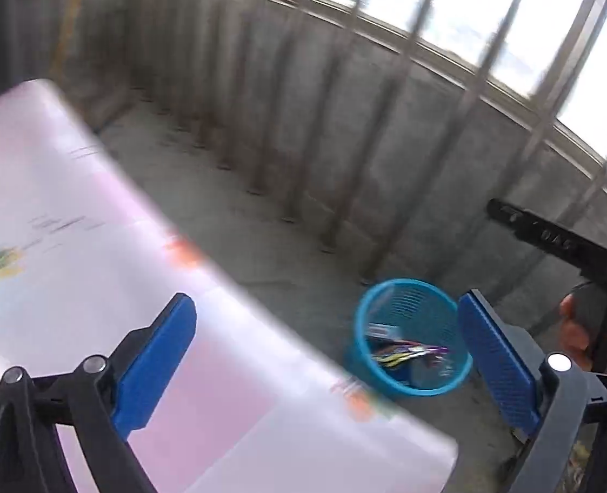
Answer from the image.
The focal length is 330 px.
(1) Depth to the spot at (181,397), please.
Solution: About 19.4 centimetres.
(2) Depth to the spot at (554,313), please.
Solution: About 62.7 centimetres.
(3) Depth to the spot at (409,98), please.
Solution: About 63.6 centimetres.
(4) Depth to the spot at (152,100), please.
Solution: About 125.5 centimetres.
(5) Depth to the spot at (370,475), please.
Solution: About 18.2 centimetres.
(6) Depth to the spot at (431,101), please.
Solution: About 61.2 centimetres.
